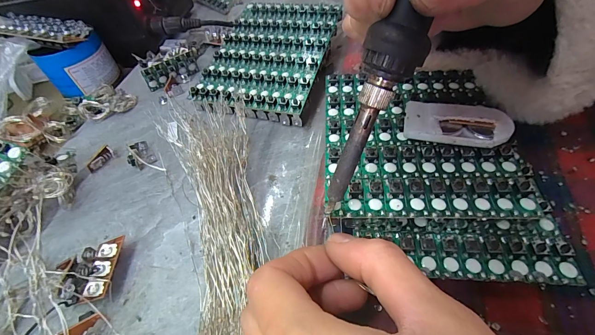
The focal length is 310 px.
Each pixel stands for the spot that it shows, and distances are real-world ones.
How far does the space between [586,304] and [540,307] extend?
0.019m

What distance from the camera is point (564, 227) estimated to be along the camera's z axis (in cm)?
16.0

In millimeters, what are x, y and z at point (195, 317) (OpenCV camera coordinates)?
(-50, 73, 150)

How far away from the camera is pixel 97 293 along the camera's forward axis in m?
0.152

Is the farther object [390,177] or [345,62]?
[345,62]

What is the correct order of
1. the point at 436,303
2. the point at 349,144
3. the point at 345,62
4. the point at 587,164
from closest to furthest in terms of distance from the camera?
the point at 436,303
the point at 349,144
the point at 587,164
the point at 345,62

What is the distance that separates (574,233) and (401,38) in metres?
0.142

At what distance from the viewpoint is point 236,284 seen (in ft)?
0.485

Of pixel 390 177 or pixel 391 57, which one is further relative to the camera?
pixel 390 177

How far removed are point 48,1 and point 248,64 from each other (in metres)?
0.190

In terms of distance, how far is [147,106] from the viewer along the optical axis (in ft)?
0.857

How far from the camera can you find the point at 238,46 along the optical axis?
267mm

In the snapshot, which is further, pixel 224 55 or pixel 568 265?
pixel 224 55

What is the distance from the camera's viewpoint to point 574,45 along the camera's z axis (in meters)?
0.140

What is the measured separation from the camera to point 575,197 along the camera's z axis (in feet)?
0.559

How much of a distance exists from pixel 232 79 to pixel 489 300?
8.56 inches

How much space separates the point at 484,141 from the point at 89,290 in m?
0.210

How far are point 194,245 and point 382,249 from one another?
0.112 m

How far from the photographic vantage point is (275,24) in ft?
0.896

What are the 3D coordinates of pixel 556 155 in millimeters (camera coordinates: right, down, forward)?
(159, -8, 189)

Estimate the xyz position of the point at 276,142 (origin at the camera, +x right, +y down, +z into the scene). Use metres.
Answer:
(-0.015, -0.018, 0.221)

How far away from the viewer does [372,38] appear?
0.362ft

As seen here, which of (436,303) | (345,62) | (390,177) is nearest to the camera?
(436,303)
